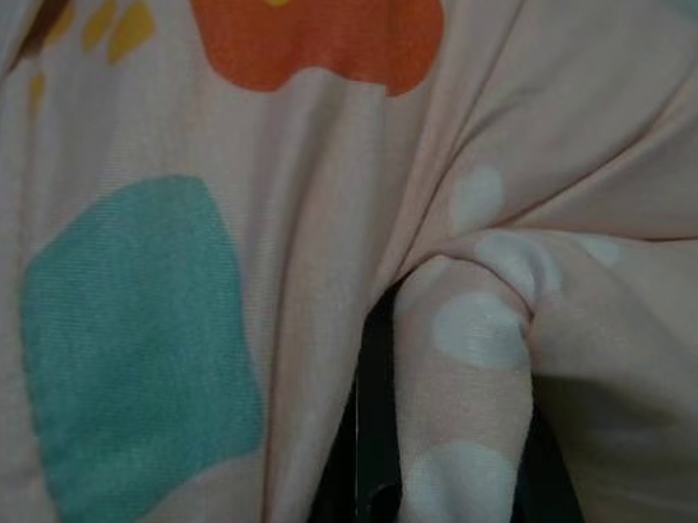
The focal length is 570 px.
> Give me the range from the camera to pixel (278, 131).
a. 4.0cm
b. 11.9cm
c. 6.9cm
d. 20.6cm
c. 6.9cm
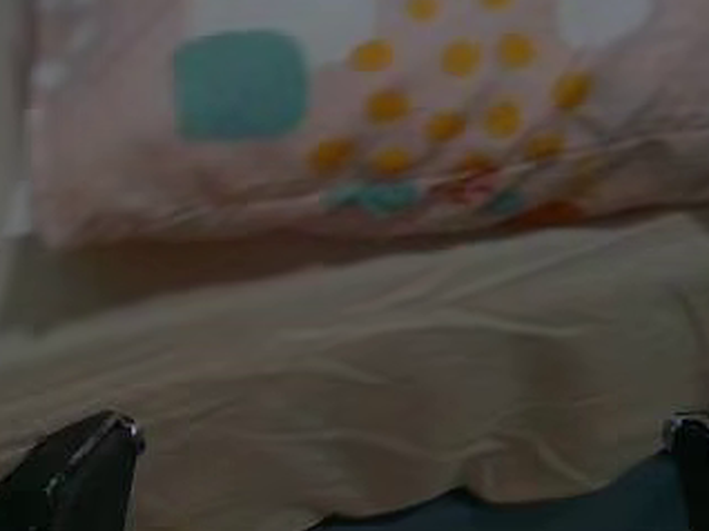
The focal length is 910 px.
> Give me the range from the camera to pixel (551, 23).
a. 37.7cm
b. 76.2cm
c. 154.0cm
a. 37.7cm
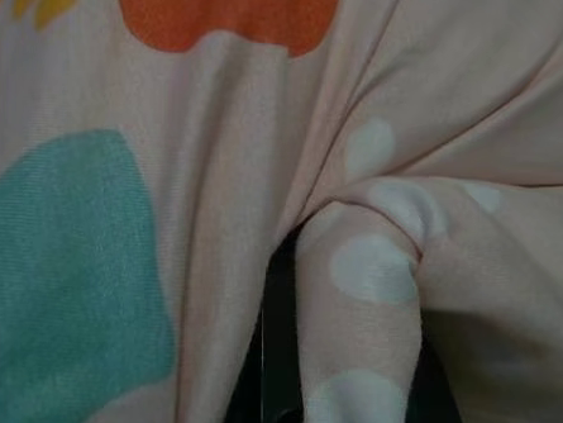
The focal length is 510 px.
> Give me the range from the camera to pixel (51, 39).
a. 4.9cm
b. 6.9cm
b. 6.9cm
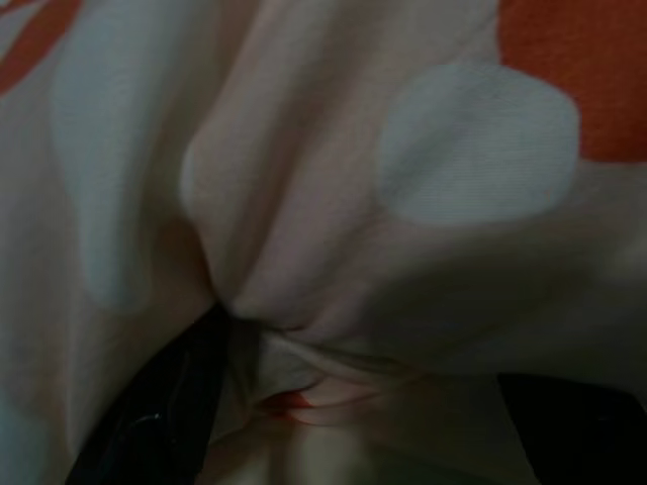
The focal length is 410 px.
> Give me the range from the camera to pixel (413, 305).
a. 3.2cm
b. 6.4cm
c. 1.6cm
b. 6.4cm
